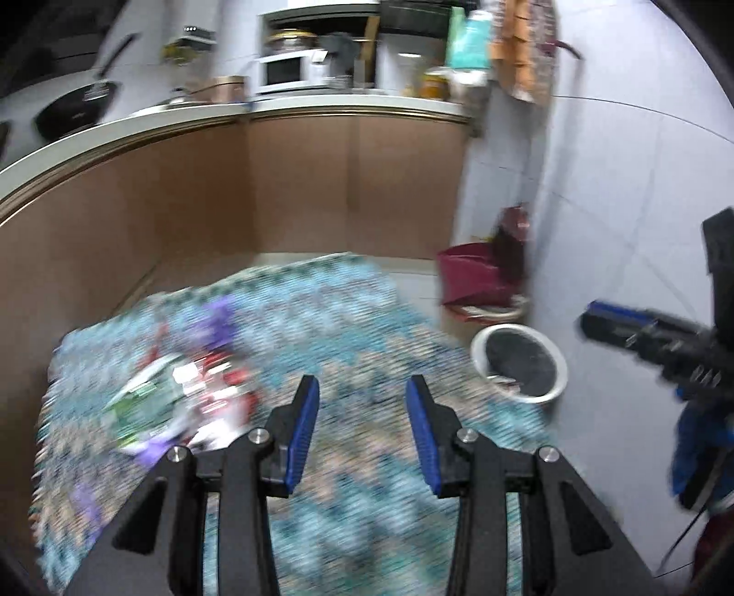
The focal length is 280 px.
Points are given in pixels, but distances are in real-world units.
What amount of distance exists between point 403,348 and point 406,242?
0.98 metres

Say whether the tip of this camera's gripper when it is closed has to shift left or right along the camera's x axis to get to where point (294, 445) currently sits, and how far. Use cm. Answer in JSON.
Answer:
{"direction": "left", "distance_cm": 2.0}

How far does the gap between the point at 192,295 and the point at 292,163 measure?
2.788 feet

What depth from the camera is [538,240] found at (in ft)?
2.39

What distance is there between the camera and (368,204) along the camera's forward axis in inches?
44.46

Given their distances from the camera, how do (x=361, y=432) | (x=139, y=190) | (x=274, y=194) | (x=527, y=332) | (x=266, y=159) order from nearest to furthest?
(x=361, y=432) → (x=139, y=190) → (x=527, y=332) → (x=266, y=159) → (x=274, y=194)

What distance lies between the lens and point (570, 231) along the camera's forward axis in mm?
566

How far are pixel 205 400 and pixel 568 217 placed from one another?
0.84 m

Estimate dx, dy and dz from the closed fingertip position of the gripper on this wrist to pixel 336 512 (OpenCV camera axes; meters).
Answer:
(-0.022, 0.133, 0.057)

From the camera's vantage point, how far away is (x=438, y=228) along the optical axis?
1.18 metres

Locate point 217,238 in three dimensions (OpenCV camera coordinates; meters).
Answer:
(-0.517, -0.250, 0.883)

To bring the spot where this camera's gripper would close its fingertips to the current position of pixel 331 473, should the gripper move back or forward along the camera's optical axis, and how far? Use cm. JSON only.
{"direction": "forward", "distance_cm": 8.5}

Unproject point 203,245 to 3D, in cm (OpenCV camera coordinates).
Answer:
(-52.2, -20.7, 79.7)

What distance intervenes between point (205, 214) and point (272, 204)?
40.7 centimetres

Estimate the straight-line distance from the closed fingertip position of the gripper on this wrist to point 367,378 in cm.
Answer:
17.3

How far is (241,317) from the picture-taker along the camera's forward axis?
367mm

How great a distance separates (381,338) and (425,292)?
92.0cm

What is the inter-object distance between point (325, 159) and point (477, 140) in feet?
1.95

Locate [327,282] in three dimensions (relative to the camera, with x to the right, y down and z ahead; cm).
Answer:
(-5.6, -4.2, 43.8)

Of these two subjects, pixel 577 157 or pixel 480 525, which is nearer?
pixel 480 525

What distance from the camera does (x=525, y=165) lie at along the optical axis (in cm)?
74.8

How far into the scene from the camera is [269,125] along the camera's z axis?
91.1 cm

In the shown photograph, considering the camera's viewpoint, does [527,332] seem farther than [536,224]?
No

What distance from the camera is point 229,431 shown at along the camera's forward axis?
22.1 centimetres

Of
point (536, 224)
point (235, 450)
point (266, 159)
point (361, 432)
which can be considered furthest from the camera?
point (266, 159)

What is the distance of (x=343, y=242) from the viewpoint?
4.109ft

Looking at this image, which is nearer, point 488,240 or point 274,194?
point 488,240
